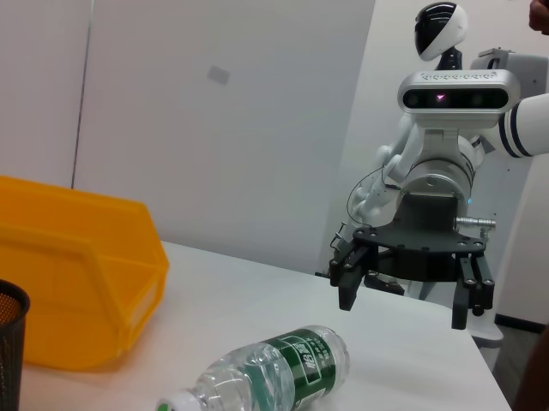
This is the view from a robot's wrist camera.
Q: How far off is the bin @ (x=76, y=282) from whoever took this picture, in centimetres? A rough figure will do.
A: 41 cm
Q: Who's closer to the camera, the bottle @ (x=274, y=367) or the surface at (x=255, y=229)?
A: The bottle @ (x=274, y=367)
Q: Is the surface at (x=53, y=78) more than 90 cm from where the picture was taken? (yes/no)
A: No
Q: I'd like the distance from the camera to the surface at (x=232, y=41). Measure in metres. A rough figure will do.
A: 0.77 m
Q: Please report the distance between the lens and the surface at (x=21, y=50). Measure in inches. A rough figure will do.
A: 25 in
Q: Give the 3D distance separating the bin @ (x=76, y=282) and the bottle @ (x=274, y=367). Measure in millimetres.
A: 165 mm
